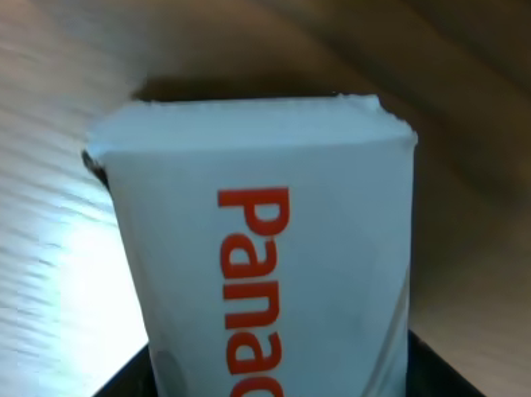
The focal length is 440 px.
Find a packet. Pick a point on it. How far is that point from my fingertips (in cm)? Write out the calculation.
Where the fingertips would meet: pixel (271, 364), depth ≈ 9.5 cm
Packet: pixel (259, 185), depth ≈ 6.5 cm
Ahead = object depth - fingertip depth = 6.5 - 9.5 = -3.0 cm
Right of the fingertips ≈ -0.2 cm
Down from the fingertips ≈ -3.8 cm
Total distance = √(ahead² + right² + down²) = √((-3.0)² + (-0.2)² + (-3.8)²) = 4.8 cm
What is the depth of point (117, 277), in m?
0.098
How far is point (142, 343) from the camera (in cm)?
10.3
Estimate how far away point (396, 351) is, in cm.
7.4
